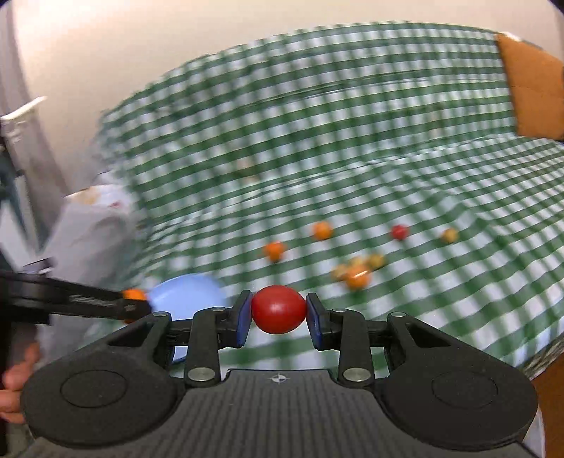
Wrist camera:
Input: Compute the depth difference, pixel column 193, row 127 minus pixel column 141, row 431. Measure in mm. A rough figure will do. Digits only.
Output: 639
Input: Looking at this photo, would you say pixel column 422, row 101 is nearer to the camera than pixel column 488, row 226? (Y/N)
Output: N.
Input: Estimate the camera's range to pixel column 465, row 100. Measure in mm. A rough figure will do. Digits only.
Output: 620
